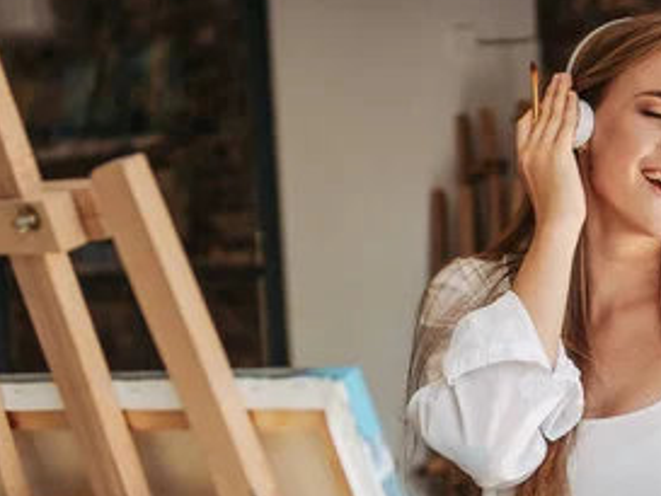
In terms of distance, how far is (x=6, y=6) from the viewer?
467 centimetres

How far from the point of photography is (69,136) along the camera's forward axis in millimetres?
4783

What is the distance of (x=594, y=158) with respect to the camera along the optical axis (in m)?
2.03

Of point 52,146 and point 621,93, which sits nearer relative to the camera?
point 621,93

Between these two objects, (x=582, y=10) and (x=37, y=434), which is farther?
(x=582, y=10)

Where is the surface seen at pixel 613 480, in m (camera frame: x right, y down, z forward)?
(0.30, 0.25, 1.90)

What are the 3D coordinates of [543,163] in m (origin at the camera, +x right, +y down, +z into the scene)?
(0.23, -0.09, 1.93)

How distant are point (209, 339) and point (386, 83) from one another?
3730mm

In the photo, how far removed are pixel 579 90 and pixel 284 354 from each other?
304 cm

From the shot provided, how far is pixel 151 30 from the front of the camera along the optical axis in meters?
4.91

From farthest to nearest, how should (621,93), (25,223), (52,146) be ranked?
(52,146) → (621,93) → (25,223)

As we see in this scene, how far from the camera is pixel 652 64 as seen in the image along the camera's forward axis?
6.60 feet

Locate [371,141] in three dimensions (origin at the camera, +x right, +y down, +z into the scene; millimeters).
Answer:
(118, -306, 5213)

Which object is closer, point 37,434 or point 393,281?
point 37,434

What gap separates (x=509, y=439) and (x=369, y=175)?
3.39 metres

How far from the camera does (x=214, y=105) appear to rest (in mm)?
5034

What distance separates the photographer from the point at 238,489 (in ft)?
5.17

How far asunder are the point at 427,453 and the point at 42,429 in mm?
3543

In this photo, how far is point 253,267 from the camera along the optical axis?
509 centimetres

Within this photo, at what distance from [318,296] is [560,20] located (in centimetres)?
114

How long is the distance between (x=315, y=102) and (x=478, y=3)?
662 mm

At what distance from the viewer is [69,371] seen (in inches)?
66.2

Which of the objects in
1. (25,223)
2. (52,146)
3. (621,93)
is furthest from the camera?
(52,146)
